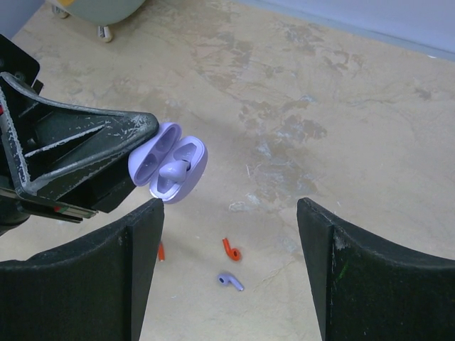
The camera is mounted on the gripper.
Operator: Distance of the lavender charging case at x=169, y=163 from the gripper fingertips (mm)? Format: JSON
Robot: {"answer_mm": 53}
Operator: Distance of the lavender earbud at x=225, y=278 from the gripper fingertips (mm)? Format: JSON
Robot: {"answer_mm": 210}
